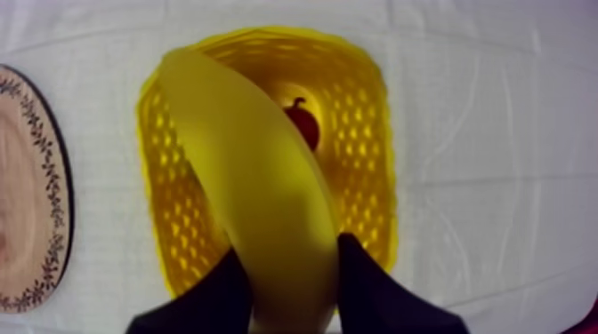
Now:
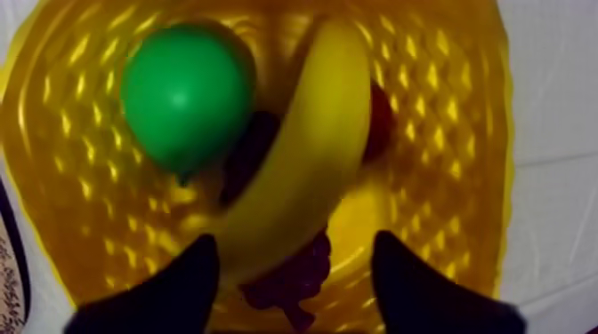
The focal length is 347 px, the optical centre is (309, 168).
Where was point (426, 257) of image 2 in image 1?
[362, 231]
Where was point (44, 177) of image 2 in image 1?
[150, 140]
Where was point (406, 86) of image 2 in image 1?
[346, 123]
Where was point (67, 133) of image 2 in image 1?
[161, 124]
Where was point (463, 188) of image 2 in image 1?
[375, 176]
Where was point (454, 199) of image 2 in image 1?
[372, 184]
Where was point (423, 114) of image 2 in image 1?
[355, 137]
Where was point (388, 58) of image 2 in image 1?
[338, 107]
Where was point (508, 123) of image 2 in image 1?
[388, 129]
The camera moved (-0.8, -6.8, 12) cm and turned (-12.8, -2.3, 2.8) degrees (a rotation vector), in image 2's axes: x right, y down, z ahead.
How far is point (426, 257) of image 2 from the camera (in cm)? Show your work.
Match in image 1: (362, 231)
Lens distortion: too large to triangulate
Depth ≈ 19.1 cm
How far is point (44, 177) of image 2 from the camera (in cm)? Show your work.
Match in image 1: (150, 140)
Lens distortion: too large to triangulate
Depth ≈ 10.0 cm
